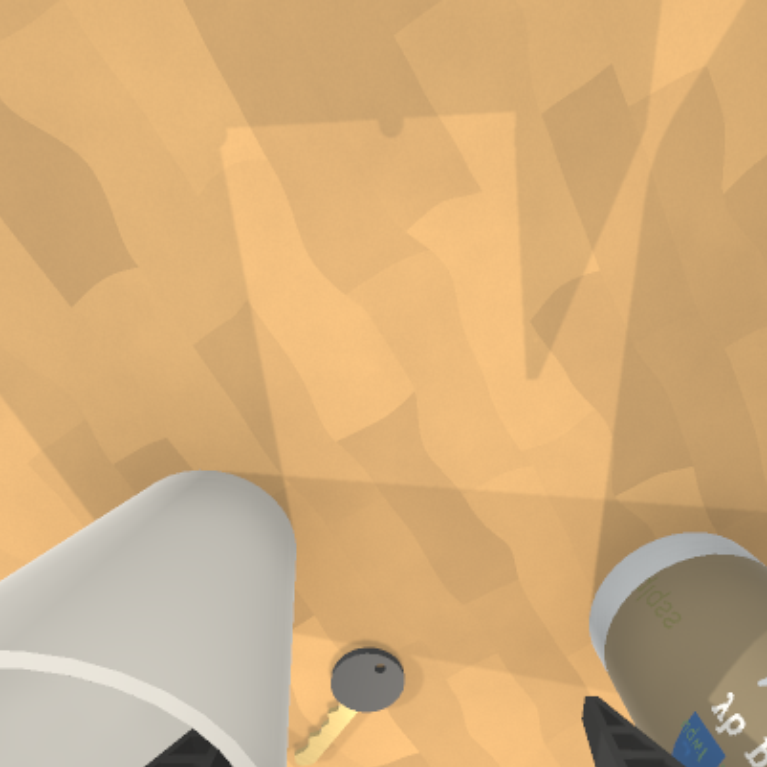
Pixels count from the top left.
> I need the distance from the fingertips to the cup.
Options: 3 cm | 6 cm | 8 cm | 4 cm
8 cm
> need to line up on the surface at column 720, row 117, how much each way
Options: left by 8 cm, then down by 14 cm | right by 8 cm, then down by 14 cm | right by 8 cm, then up by 14 cm | left by 8 cm, then up by 14 cm
right by 8 cm, then up by 14 cm
> fingertips to the key, forward component along the approach axis only?
Options: 5 cm | 3 cm
5 cm
> Sideways distance, fingertips to the key?
Options: left by 2 cm | right by 2 cm
left by 2 cm
